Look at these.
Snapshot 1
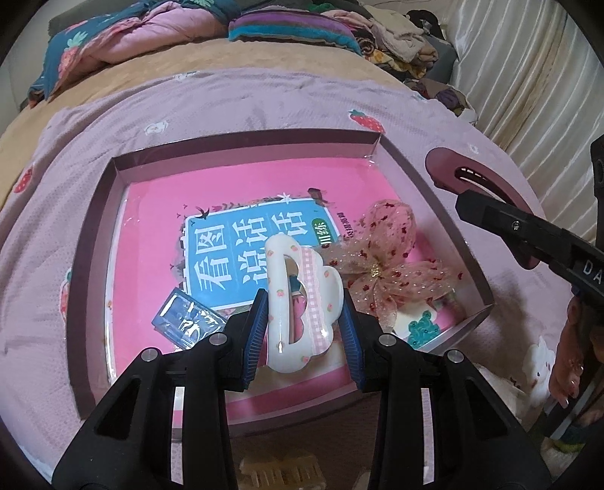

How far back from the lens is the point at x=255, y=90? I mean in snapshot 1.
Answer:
32.8 centimetres
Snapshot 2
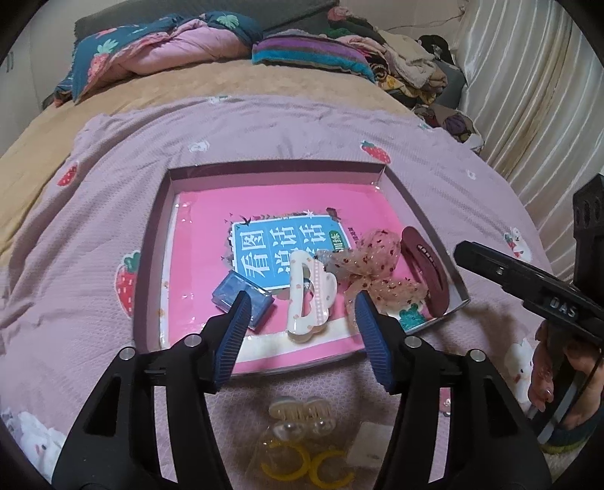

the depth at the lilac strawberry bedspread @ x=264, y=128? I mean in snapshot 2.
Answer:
38.0 centimetres
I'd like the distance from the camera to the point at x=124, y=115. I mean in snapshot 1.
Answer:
24.5 centimetres
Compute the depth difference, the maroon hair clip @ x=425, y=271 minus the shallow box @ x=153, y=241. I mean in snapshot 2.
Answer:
3.3 centimetres
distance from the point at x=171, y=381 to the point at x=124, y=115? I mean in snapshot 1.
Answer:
38.4 centimetres
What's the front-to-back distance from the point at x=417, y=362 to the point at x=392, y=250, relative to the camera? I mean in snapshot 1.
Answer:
9.3 centimetres
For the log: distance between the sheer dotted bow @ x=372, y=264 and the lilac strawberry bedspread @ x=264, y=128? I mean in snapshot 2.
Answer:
30.9 centimetres
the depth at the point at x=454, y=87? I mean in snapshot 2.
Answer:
122.4 centimetres
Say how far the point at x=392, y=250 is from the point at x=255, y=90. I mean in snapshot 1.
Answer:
34.1 centimetres
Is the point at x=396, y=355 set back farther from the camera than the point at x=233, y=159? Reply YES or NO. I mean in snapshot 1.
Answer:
NO
